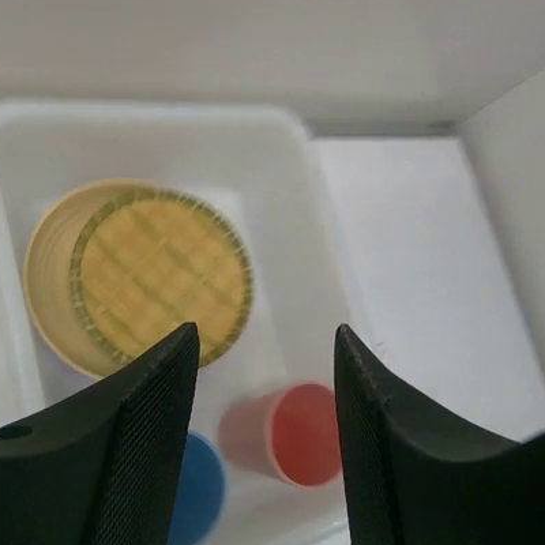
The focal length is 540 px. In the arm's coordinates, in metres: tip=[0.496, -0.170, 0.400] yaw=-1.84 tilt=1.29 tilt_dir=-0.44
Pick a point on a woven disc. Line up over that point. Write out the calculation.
Woven disc: at (158, 262)
Where the gripper would land: (56, 424)
Offset right in the image ≈ 0.065 m
Offset up in the image ≈ 0.150 m
Image right, in the arm's axes = (cos(yaw), sin(yaw)) = (cos(-1.84), sin(-1.84)) = (-0.266, -0.964)
Image up, in the arm's axes = (-sin(yaw), cos(yaw)) = (0.964, -0.266)
Move = offset right · image right + offset up · image up = 0.065 · (-0.266, -0.964) + 0.150 · (0.964, -0.266) = (0.127, -0.103) m
New position = tip + move = (0.496, -0.170) + (0.127, -0.103) = (0.623, -0.273) m
Length of the move = √(0.127² + (-0.103)²) = 0.164 m
Lined up already (within 0.02 m)? 0.164 ≥ 0.02, so no
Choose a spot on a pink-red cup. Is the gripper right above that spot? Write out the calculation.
Pink-red cup: at (279, 435)
Where the gripper would land: (56, 424)
Offset right in the image ≈ 0.163 m
Offset up in the image ≈ -0.009 m
Image right, in the arm's axes = (cos(yaw), sin(yaw)) = (cos(-1.84), sin(-1.84)) = (-0.266, -0.964)
Image up, in the arm's axes = (-sin(yaw), cos(yaw)) = (0.964, -0.266)
Move = offset right · image right + offset up · image up = 0.163 · (-0.266, -0.964) + (-0.009) · (0.964, -0.266) = (-0.052, -0.155) m
New position = tip + move = (0.496, -0.170) + (-0.052, -0.155) = (0.444, -0.325) m
Length of the move = √((-0.052)² + (-0.155)²) = 0.163 m
Lined up (within 0.02 m)? 0.163 ≥ 0.02, so no
